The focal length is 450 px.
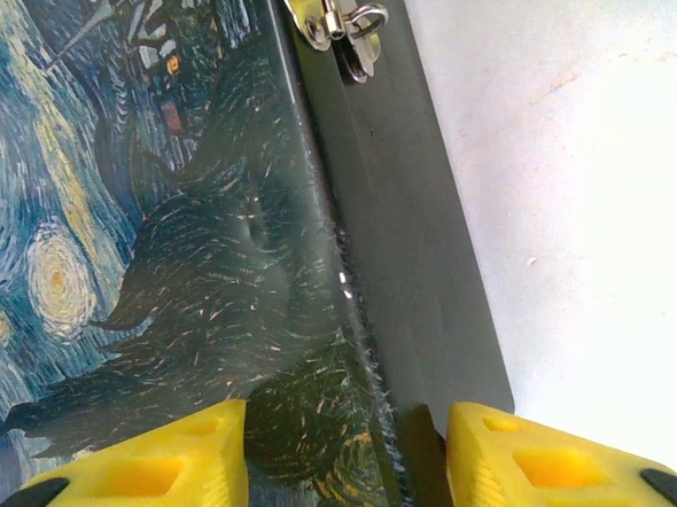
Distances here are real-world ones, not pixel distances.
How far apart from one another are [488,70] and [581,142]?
0.116 feet

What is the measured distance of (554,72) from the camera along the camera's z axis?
0.421 ft

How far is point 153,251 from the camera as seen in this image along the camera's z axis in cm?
10.1

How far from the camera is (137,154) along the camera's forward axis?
0.326ft

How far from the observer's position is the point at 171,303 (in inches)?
3.98

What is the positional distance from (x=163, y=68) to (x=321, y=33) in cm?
3.4

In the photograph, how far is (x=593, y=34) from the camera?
4.82 inches

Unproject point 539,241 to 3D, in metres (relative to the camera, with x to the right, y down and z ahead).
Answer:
(0.061, -0.004, 0.135)

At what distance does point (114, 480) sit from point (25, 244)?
8.9cm

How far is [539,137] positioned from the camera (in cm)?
13.2

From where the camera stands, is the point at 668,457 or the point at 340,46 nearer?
the point at 340,46

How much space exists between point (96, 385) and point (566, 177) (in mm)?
143

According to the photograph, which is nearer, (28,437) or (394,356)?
(394,356)

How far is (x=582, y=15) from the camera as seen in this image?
4.85 inches

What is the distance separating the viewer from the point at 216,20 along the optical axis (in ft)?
0.270

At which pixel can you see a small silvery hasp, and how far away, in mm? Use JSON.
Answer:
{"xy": [340, 25], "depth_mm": 82}

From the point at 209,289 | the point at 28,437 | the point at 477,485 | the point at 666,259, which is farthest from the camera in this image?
the point at 28,437

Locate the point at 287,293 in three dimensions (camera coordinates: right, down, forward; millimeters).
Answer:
(-9, 7, 85)
